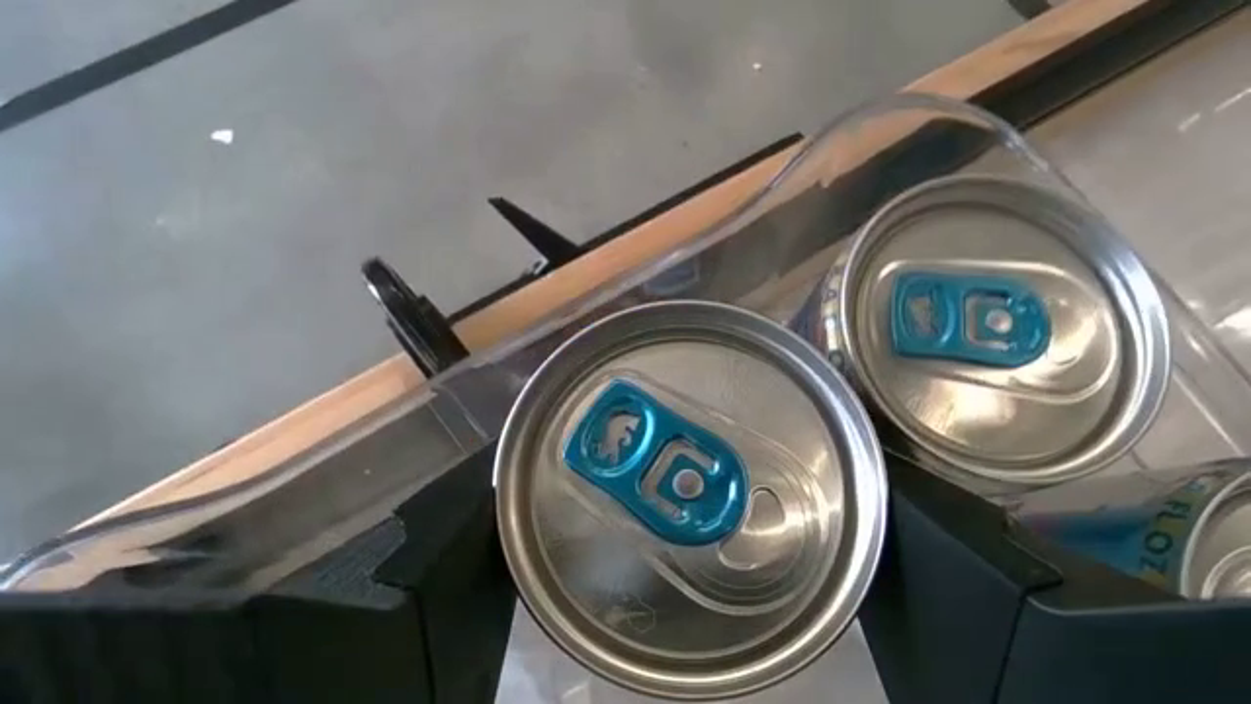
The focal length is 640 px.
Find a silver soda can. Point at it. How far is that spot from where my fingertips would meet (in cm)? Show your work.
Where the fingertips would meet: pixel (689, 469), depth ≈ 11.0 cm
Silver soda can: pixel (984, 311), depth ≈ 9.2 cm
Ahead = object depth − fingertip depth = 9.2 − 11.0 = -1.8 cm
Right of the fingertips ≈ 4.2 cm
Down from the fingertips ≈ -2.6 cm
Straight-line distance = √(ahead² + right² + down²) = √((-1.8)² + 4.2² + (-2.6)²) = 5.3 cm
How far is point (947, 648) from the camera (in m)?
0.070
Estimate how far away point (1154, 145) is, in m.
0.263
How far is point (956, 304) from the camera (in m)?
0.092
